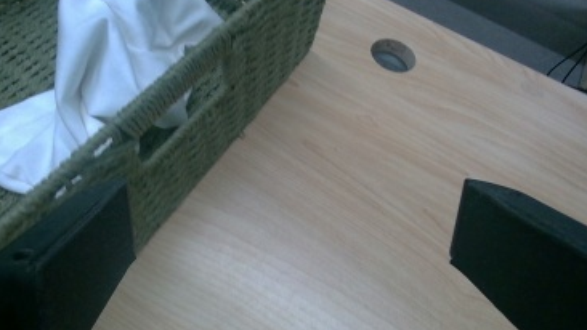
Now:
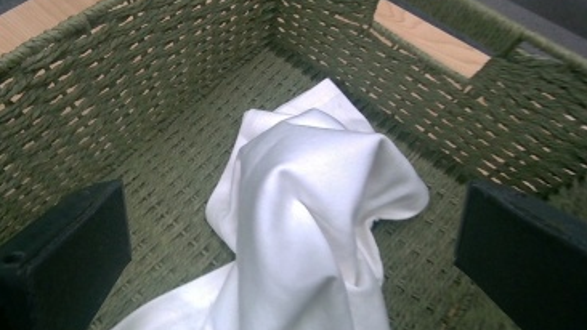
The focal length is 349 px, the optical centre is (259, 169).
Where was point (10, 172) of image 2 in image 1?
out of view
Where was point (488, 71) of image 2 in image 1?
out of view
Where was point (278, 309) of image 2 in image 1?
[73, 48]
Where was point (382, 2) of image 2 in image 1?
out of view
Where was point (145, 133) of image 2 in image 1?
[6, 8]
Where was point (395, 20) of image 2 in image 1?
out of view
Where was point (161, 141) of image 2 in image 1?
[22, 16]
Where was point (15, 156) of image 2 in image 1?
out of view
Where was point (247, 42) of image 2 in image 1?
out of view
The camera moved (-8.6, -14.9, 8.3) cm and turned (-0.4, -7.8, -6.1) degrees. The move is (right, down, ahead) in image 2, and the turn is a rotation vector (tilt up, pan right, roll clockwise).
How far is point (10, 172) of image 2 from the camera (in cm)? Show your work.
In image 1: out of view, so can't triangulate
Depth by eye ≈ 19.5 cm
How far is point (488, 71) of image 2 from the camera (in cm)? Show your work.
In image 1: out of view, so can't triangulate
Depth by eye ≈ 21.2 cm
